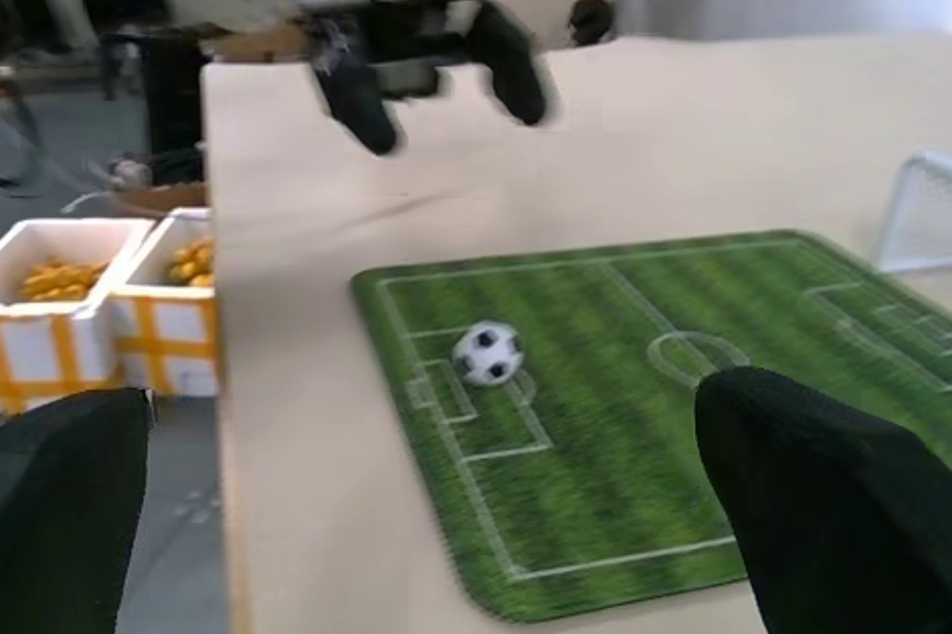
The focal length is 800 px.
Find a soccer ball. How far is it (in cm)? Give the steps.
Pixel: (486, 356)
Endpoints: (453, 353), (522, 353)
Size in the image = 522 − 453 = 69 px
True size ≈ 2.4 cm
Depth = focal length × true size / size in the image = 800 × 2.4 / 69 = 27.8 cm
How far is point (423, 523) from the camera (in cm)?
22.7
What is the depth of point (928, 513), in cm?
6.5
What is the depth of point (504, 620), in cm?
19.7
